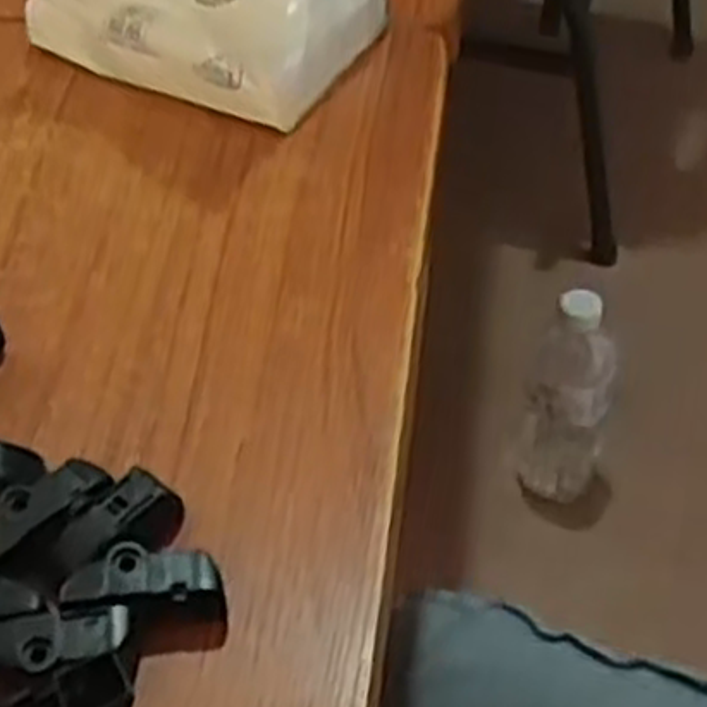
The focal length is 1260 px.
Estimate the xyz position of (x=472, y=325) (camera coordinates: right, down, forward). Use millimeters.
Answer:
(114, -26, 1240)

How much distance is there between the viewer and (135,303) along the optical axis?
44.6 centimetres

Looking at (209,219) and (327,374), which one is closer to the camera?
(327,374)

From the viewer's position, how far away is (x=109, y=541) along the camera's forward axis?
35.7cm

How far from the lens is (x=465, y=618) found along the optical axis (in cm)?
53.6

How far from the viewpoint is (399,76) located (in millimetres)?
527

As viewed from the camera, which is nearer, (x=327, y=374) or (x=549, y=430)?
(x=327, y=374)

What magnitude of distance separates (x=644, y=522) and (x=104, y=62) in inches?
28.13

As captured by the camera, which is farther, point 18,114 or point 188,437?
point 18,114

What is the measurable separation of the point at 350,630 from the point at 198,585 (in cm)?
4.6

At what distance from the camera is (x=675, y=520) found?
42.64 inches

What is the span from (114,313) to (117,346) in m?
0.014

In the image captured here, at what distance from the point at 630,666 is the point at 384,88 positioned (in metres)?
0.252

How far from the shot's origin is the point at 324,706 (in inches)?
13.52

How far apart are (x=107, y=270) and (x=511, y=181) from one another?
31.37 inches

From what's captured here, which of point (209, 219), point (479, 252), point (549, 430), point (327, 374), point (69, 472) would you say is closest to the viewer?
point (69, 472)

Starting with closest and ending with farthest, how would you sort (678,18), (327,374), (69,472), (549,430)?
1. (69,472)
2. (327,374)
3. (549,430)
4. (678,18)

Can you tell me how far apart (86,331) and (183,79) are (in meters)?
0.119

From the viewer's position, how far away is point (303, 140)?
495 mm

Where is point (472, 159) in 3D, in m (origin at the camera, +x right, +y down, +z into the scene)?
(0.107, -0.178, 1.177)

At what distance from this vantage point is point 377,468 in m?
0.398

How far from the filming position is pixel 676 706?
1.604 ft

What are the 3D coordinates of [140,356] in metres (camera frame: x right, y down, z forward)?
(-0.074, 0.001, 0.434)
